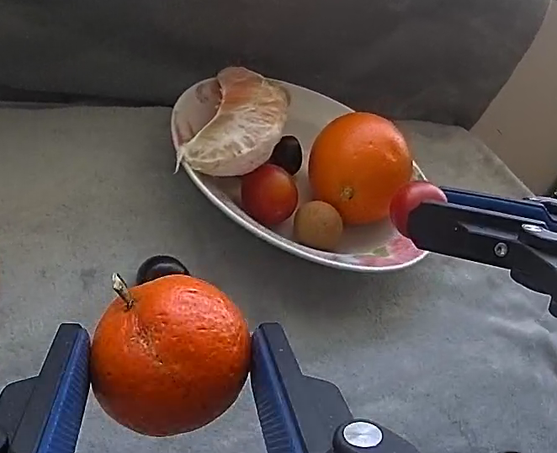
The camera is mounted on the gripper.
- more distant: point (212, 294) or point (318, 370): Point (318, 370).
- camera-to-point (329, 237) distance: 28 cm.
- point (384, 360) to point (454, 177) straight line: 24 cm.
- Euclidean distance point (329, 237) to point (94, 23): 18 cm.
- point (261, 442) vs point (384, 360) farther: Point (384, 360).
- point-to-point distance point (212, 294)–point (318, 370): 14 cm.
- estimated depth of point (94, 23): 27 cm.
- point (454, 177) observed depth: 44 cm.
